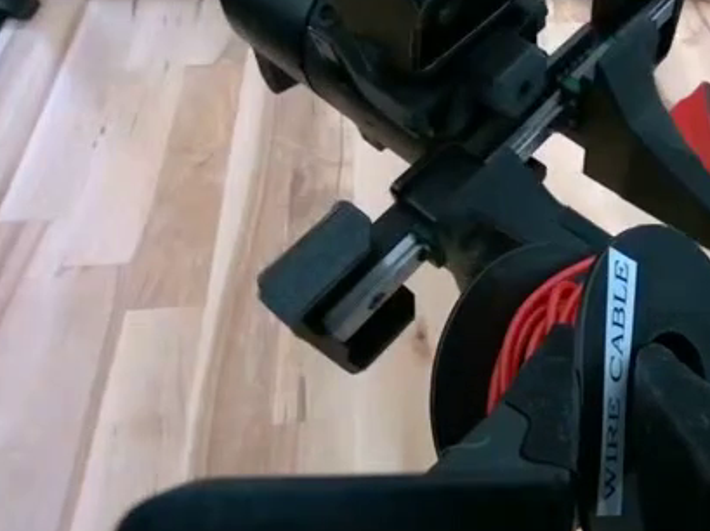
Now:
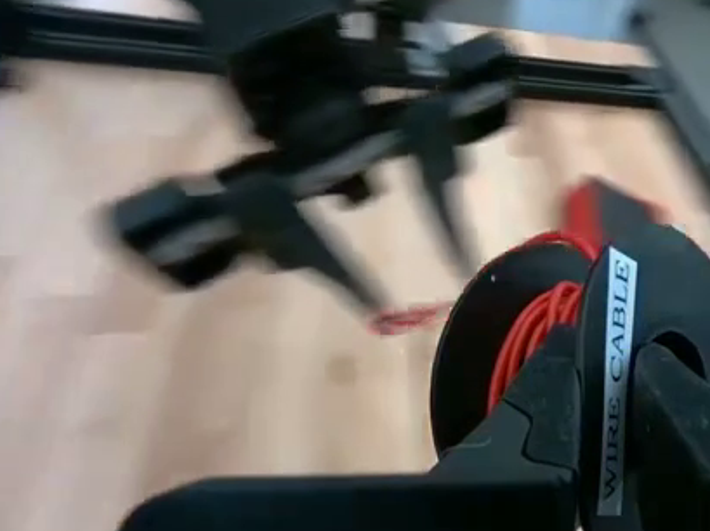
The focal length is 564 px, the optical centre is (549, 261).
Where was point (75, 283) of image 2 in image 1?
[104, 248]
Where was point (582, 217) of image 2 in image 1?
[696, 137]
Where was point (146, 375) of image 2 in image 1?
[191, 358]
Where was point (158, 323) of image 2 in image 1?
[200, 293]
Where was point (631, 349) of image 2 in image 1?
on the gripper
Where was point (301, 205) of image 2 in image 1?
moved
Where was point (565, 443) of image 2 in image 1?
on the gripper
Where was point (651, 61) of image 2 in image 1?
out of view
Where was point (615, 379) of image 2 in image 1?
on the gripper
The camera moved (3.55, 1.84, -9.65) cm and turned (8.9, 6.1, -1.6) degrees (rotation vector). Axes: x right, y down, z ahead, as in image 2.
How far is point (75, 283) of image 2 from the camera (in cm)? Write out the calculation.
Same point in image 1: (104, 248)
Lens distortion: small
With the camera's turn undone = (104, 248) rotated by (-8.9, -6.1, 1.6) degrees = (-7, 324)
Shift in x = -7 - 75 = -82 px
Pixels from centre = -7 - 549 = -556 px
Depth = (focal length * move right - pixels from centre * move ahead) / shift = (564 * 3.55 - (-556) * (-9.65)) / (-82) = (2002.2 - 5365.4) / (-82) = -3363.2 / (-82) = 41.0 cm
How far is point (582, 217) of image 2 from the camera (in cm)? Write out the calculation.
Same point in image 1: (696, 137)
Lens distortion: small
With the camera's turn undone = (696, 137) rotated by (-8.9, -6.1, 1.6) degrees = (633, 231)
Shift in x = 633 - 582 = 51 px
Pixels from centre = 633 - 549 = 84 px
Depth = (focal length * move right - pixels from centre * move ahead) / shift = (564 * 3.55 - 84 * (-9.65)) / 51 = (2002.2 - (-810.6)) / 51 = 2812.8 / 51 = 55.2 cm
